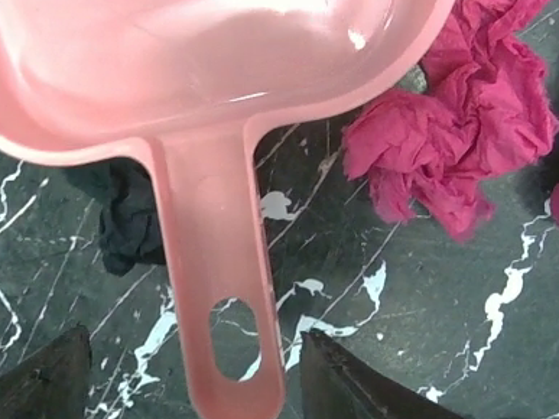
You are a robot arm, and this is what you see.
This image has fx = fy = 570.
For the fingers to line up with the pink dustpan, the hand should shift 0.5 inches to the left.
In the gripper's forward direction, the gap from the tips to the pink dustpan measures 3.2 inches.
